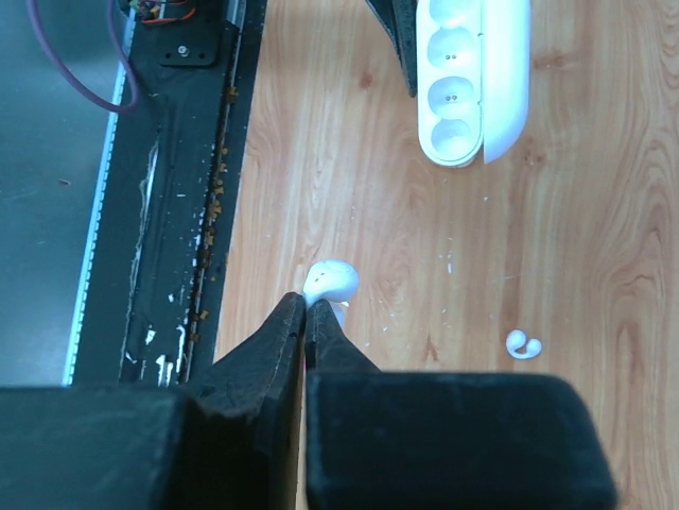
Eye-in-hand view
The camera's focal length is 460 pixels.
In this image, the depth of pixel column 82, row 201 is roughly 19.0 inches.
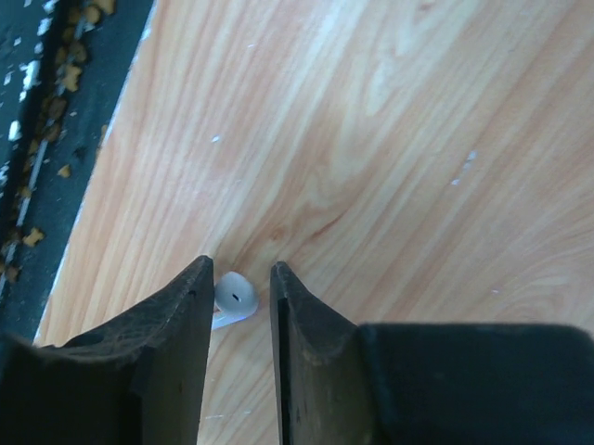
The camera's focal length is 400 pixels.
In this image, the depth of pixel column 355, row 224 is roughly 5.7 inches.
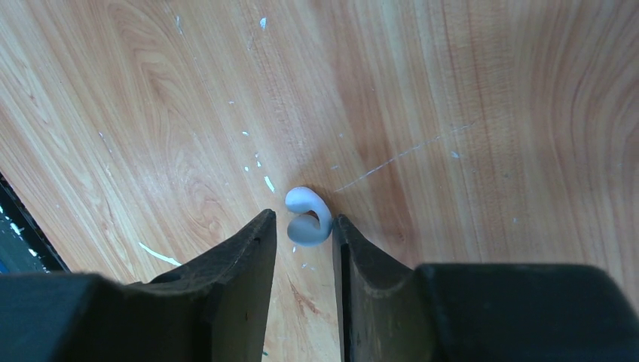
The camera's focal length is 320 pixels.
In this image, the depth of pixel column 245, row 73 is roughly 5.4 inches.
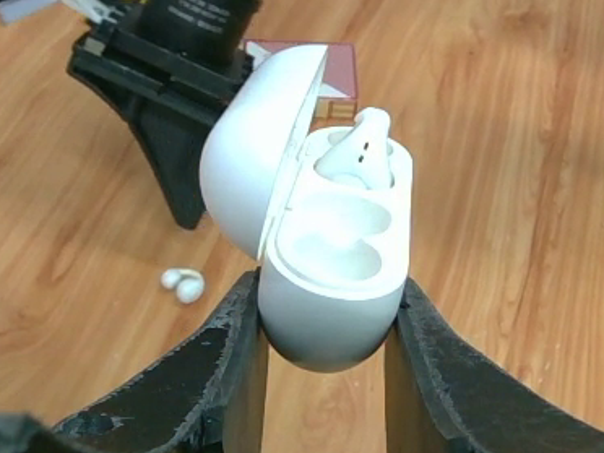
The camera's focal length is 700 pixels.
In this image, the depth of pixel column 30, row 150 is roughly 20.3 inches.
